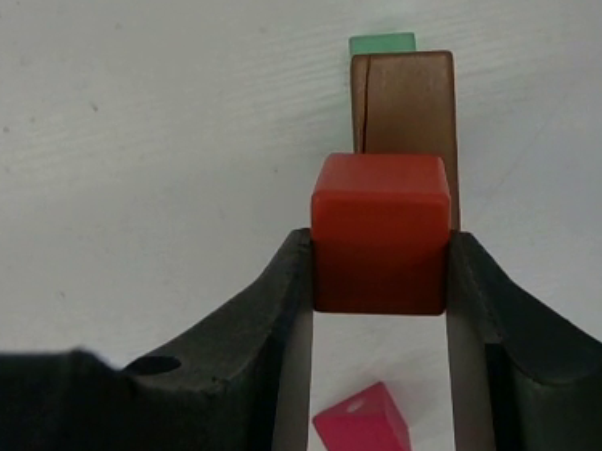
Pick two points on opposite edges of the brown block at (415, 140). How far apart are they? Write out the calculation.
Actual size: about 2.9 cm
Edge pixels: (356, 143), (457, 139)
Apparent size = sqrt((457 - 356)^2 + (143 - 139)^2) = 101 px
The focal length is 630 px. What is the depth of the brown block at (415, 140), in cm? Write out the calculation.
Depth = focal length * actual size / apparent size = 630 * 2.9 / 101 = 18.1 cm
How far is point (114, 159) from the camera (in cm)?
30.5
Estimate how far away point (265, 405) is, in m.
0.07
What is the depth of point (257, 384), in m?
0.07
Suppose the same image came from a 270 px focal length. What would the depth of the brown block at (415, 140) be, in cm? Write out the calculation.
Depth = focal length * actual size / apparent size = 270 * 2.9 / 101 = 7.8 cm
